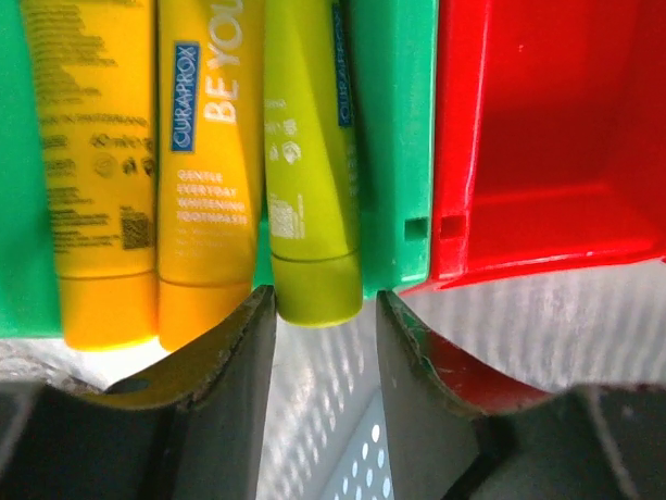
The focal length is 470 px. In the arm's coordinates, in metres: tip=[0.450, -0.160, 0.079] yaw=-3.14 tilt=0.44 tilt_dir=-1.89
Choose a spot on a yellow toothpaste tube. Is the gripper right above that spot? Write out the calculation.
Yellow toothpaste tube: pixel (309, 147)
Going straight down, the gripper lands at: (325, 299)
Gap right in the picture ≈ -0.004 m
Gap up in the picture ≈ 0.049 m
Picture right, in the arm's axes = (cos(yaw), sin(yaw)) = (cos(-3.14), sin(-3.14)) = (-1.000, -0.002)
Picture up, in the arm's axes = (-sin(yaw), cos(yaw)) = (0.002, -1.000)
Move = gap right * picture right + gap up * picture up = -0.004 * (-1.000, -0.002) + 0.049 * (0.002, -1.000) = (0.004, -0.049) m
Goal = tip + move = (0.450, -0.160) + (0.004, -0.049) = (0.454, -0.209) m
Distance to move = sqrt(0.004^2 + (-0.049)^2) = 0.049 m
Lined up (within 0.02 m)? 0.049 >= 0.02, so no
